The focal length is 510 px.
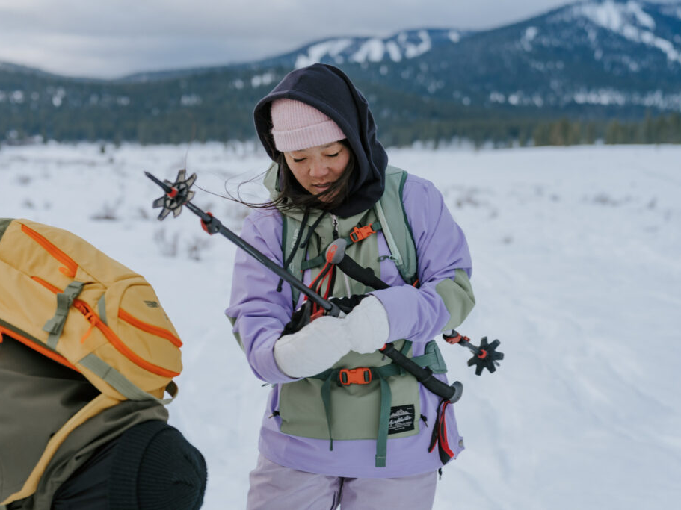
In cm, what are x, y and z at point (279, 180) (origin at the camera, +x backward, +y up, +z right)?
(-176, 26, -21)

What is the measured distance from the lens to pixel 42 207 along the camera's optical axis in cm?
728

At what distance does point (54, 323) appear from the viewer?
125 centimetres

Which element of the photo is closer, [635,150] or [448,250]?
[448,250]

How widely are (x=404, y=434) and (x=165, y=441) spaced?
744 mm

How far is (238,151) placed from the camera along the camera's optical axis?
2315 inches

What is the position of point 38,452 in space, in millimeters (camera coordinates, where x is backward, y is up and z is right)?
(-1121, -444, -676)

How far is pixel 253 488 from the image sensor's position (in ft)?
5.55

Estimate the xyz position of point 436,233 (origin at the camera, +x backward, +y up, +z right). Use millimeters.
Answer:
(-1679, 71, 314)

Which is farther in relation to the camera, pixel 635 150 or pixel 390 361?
pixel 635 150

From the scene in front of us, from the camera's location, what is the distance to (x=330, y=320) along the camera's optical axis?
1.38 metres

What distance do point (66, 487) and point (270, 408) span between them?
0.72 m

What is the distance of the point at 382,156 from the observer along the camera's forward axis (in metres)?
1.72

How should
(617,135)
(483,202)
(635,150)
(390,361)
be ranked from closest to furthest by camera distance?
1. (390,361)
2. (483,202)
3. (635,150)
4. (617,135)

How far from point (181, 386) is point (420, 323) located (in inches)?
81.1

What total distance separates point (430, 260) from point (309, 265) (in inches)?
15.5

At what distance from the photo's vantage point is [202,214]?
1.32 metres

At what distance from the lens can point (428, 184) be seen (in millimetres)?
1750

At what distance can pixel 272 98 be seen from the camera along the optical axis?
158 cm

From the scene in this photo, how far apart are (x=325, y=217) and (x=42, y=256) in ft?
2.76

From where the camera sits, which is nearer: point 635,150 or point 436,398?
point 436,398

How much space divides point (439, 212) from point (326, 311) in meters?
0.52

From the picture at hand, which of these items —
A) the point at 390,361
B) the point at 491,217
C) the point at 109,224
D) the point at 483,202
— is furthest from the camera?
the point at 483,202
